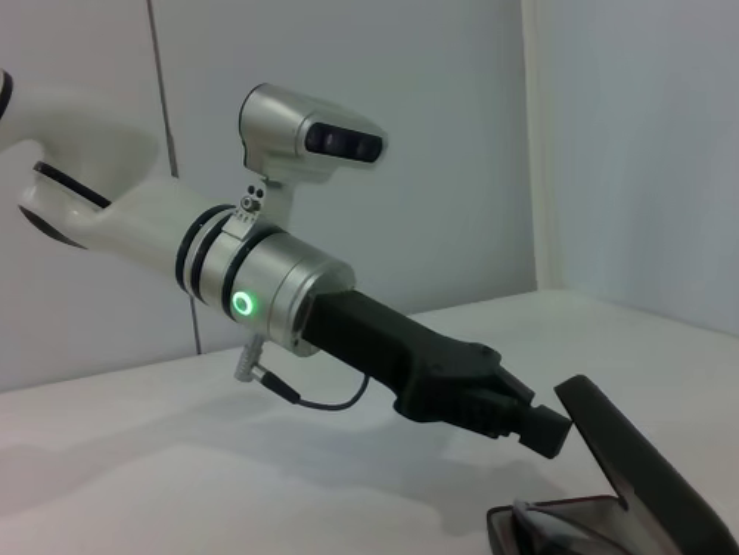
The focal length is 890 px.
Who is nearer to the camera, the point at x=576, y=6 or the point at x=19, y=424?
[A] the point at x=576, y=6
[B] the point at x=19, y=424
[B] the point at x=19, y=424
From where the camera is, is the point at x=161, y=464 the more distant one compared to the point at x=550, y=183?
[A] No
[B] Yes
[A] No
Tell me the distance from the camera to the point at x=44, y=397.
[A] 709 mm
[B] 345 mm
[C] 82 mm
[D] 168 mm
[A] 709 mm
